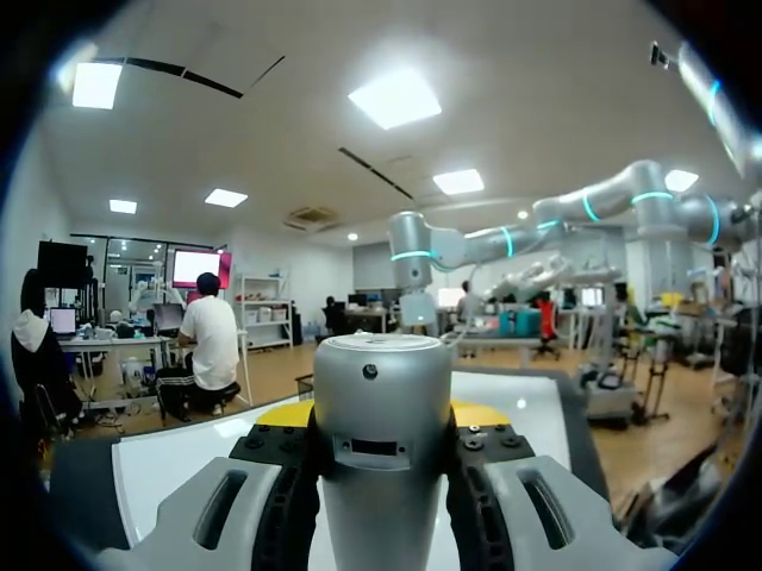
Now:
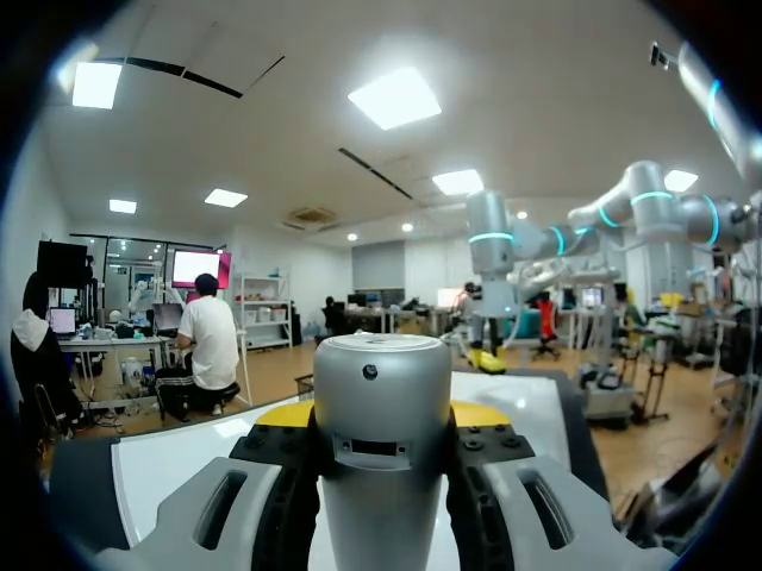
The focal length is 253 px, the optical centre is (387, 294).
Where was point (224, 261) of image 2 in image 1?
[224, 261]
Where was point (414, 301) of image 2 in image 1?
hidden
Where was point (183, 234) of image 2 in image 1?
[184, 234]
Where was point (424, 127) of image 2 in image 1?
[424, 127]
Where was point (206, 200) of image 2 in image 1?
[206, 200]
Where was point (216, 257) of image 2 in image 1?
[216, 257]
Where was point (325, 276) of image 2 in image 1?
[326, 276]
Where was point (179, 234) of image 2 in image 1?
[179, 234]
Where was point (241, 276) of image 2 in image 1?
[241, 276]
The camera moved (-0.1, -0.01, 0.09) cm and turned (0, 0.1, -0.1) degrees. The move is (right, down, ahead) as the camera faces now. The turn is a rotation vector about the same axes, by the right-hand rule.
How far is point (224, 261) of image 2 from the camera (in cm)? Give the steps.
Match in image 1: (224, 261)
Lens distortion: too large to triangulate
Estimated depth ≈ 206.5 cm
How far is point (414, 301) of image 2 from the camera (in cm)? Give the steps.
Match in image 1: hidden, so can't triangulate
Estimated depth ≈ 543.0 cm
